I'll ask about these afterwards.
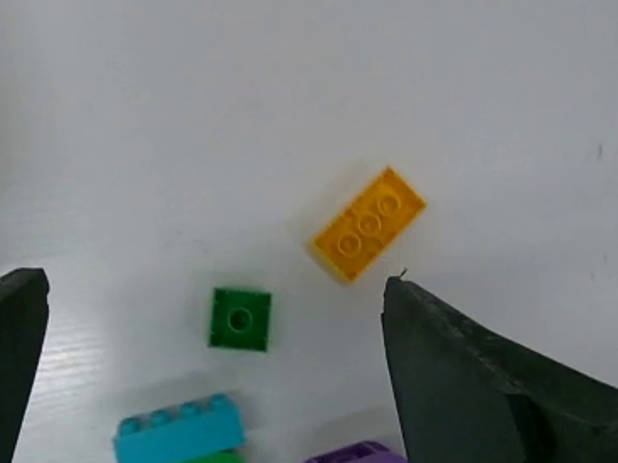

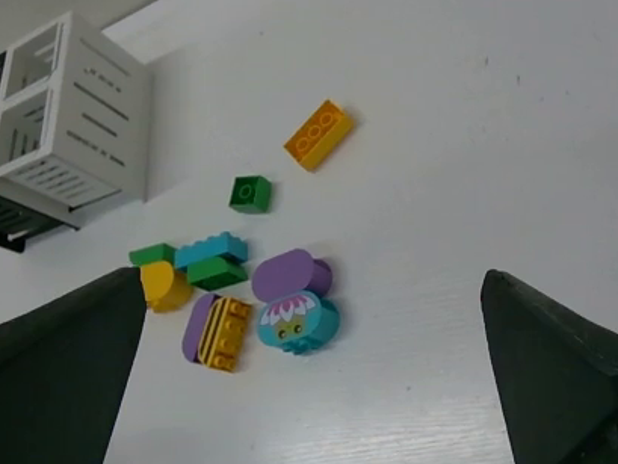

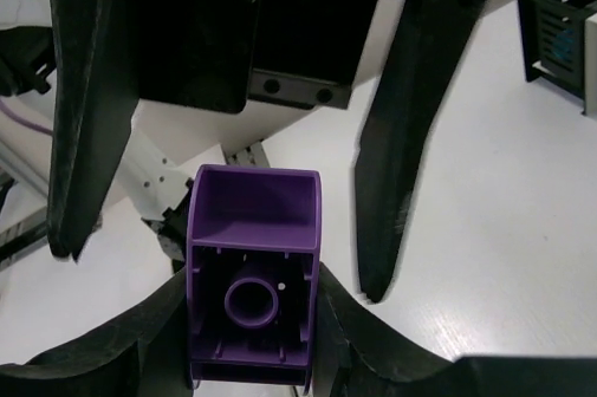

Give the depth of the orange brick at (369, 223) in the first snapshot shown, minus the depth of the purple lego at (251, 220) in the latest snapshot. 9.5 inches
